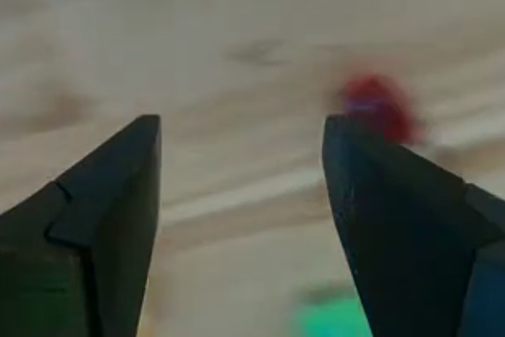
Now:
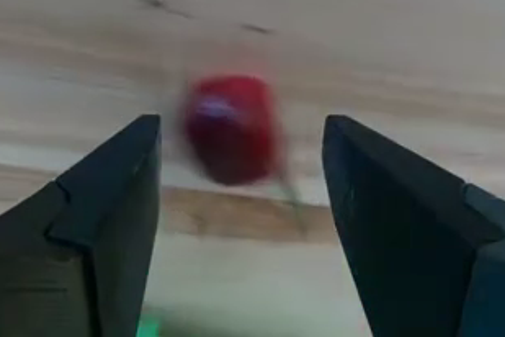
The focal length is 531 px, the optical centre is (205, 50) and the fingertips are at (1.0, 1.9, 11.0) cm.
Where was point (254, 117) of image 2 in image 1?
[378, 102]
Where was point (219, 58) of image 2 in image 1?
[327, 75]
